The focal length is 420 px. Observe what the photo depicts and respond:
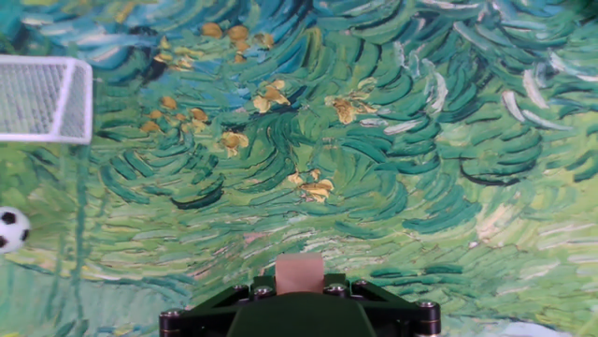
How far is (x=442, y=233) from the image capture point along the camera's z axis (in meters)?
0.349

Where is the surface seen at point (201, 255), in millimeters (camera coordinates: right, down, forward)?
(-82, 65, 341)

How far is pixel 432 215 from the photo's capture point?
349 mm

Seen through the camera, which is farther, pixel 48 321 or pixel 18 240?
pixel 48 321

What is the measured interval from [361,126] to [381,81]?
0.132ft

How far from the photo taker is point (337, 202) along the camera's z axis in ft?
1.133

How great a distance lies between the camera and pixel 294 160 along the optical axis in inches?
13.52

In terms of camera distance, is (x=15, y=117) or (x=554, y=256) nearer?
(x=15, y=117)

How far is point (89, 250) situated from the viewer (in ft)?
1.106

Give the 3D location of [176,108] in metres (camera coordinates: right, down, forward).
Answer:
(-0.101, -0.053, 0.338)

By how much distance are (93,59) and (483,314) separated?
37.7 cm

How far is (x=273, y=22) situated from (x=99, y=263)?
0.778ft

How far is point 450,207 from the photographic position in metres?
0.349

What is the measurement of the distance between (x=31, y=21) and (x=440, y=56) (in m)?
0.328

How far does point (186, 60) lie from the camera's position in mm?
338

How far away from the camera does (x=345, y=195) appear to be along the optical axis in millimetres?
345

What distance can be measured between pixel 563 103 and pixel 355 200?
192mm

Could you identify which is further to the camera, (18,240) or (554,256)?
(554,256)

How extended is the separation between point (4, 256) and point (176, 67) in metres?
0.202

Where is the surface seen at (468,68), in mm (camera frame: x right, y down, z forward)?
(136, -87, 349)

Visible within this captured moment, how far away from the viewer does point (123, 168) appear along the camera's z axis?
1.105 feet
